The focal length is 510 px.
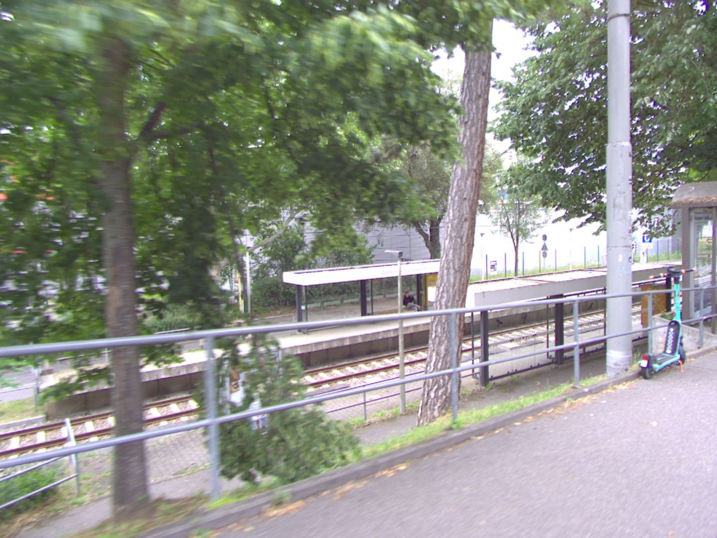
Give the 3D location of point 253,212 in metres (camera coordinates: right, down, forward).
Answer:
(-1.00, -0.52, 4.87)

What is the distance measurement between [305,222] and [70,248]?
206 cm

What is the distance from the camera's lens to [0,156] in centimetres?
369

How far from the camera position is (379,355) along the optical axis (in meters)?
22.6

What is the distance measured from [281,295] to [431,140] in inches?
1268

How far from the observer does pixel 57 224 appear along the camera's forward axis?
3.48 m

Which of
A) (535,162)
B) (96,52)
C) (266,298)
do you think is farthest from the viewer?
(266,298)

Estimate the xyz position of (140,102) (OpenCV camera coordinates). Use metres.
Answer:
(-1.35, -0.99, 3.16)

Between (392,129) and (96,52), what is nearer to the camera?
(96,52)

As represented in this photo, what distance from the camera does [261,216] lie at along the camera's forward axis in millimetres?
4869

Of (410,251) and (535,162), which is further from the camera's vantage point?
(410,251)

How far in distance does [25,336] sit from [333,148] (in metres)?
2.49

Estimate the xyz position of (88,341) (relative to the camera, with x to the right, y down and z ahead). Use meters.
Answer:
(-2.84, 0.73, 5.40)

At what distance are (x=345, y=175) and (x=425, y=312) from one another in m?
1.16

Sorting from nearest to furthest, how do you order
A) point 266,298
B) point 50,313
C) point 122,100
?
point 122,100 → point 50,313 → point 266,298

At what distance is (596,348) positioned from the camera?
60.1 feet

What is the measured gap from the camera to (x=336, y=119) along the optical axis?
2.81 meters

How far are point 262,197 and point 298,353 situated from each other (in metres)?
17.7

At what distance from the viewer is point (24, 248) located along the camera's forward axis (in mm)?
3486

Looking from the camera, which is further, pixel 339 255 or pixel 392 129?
pixel 339 255

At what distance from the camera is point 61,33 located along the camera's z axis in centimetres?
152

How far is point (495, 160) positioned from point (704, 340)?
26517mm

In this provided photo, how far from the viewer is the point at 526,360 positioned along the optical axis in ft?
57.8
